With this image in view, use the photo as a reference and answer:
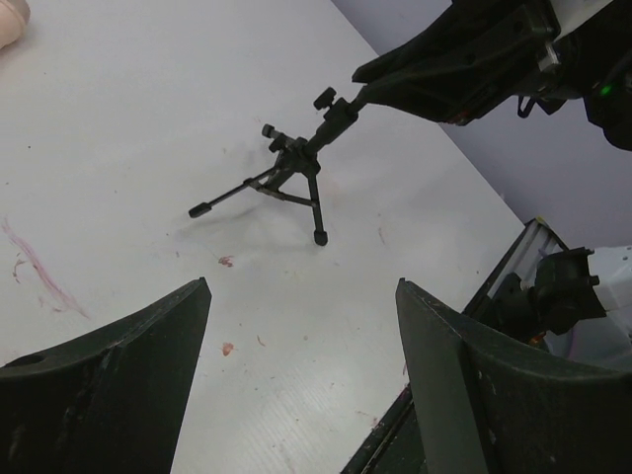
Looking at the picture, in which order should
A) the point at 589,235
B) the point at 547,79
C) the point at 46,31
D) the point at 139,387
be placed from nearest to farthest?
the point at 139,387
the point at 547,79
the point at 46,31
the point at 589,235

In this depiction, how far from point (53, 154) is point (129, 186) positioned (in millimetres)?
74

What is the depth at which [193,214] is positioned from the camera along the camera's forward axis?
0.41 meters

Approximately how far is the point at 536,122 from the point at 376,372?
0.57 metres

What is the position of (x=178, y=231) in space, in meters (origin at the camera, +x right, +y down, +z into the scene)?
(-0.146, -0.011, 0.402)

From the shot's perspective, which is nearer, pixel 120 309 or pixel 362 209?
pixel 120 309

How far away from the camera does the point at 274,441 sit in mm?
349

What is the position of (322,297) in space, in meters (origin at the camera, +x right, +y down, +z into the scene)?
(0.004, 0.065, 0.449)

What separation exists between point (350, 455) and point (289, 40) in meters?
0.64

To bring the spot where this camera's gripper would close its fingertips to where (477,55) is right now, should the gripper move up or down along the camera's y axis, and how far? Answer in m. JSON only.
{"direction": "up", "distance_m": 0.141}

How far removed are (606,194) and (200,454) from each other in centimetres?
76.6

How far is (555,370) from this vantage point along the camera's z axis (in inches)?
2.52

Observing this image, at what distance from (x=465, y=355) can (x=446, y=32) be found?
0.25 metres

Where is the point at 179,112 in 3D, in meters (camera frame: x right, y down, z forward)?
(-0.173, -0.161, 0.478)

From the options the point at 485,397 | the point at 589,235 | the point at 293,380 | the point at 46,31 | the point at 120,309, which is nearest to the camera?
the point at 485,397

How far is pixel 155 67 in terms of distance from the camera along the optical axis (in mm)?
493

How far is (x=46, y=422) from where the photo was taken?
0.06 metres

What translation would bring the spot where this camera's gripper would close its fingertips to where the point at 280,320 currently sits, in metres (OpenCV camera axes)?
(-0.034, 0.065, 0.261)

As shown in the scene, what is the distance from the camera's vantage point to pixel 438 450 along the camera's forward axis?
101mm

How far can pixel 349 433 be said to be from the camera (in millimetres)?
386

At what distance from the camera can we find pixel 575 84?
1.004 ft

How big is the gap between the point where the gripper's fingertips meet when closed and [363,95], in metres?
0.20

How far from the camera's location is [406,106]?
307 millimetres

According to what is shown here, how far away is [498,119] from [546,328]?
0.43m

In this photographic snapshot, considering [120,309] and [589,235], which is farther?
[589,235]

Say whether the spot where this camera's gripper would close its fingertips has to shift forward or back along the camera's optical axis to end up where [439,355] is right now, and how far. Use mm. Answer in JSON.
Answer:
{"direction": "back", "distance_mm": 50}
